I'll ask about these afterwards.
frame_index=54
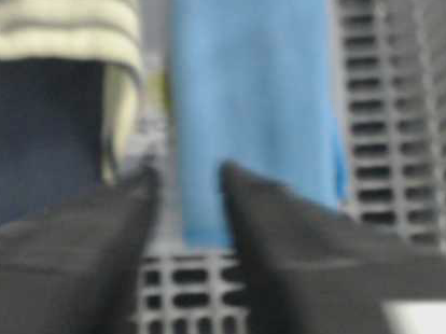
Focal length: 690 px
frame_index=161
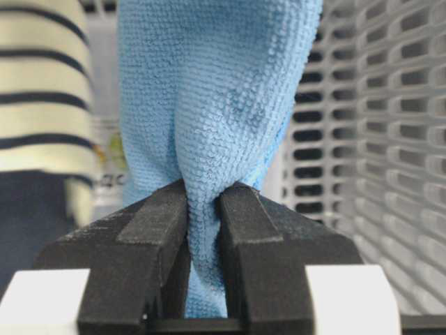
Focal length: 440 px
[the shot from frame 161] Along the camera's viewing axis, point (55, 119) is 8 inches out.
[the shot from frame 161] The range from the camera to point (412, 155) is 10 inches.
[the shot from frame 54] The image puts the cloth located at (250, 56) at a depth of 13 inches.
